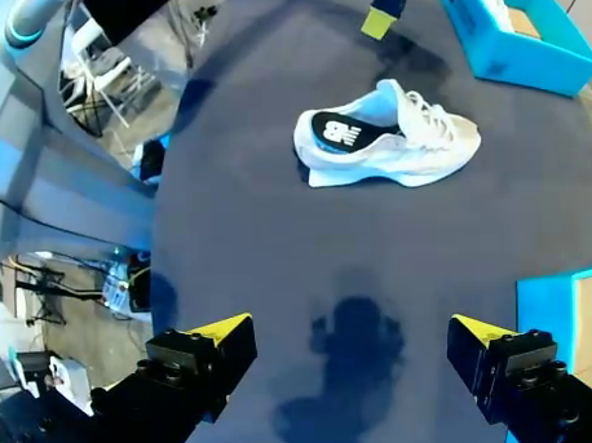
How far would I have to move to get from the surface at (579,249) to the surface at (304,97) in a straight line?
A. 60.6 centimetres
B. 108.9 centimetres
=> A
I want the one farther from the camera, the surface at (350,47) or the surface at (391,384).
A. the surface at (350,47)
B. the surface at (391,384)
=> A
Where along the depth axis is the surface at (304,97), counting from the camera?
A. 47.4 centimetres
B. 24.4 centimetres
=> A
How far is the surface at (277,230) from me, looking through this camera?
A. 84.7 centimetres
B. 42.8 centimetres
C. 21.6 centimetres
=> B
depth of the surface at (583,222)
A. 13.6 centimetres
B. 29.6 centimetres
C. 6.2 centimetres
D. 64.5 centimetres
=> B
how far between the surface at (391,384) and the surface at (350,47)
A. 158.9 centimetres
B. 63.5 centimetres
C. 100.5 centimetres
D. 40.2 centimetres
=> B
